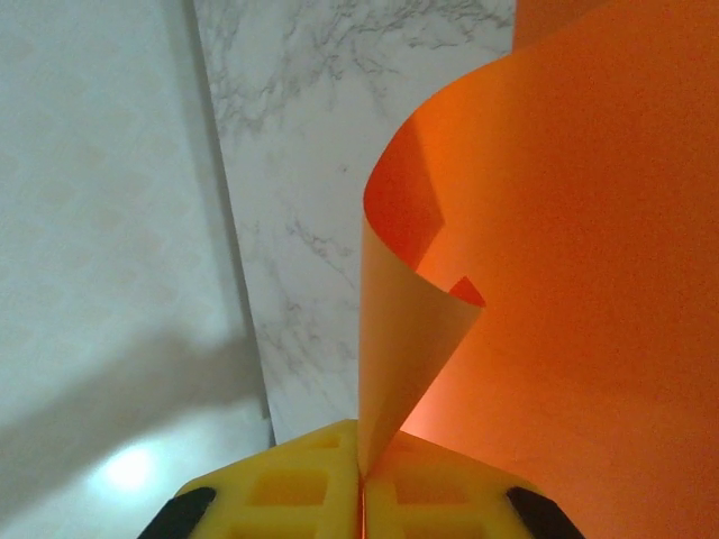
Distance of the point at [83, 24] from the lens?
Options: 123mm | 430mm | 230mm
430mm
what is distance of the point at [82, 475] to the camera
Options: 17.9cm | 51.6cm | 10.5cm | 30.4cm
51.6cm
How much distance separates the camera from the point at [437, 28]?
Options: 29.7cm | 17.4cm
17.4cm
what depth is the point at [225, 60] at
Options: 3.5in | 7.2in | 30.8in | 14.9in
14.9in
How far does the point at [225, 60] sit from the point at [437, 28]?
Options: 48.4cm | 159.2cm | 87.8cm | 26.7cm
26.7cm
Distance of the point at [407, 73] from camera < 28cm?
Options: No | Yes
Yes
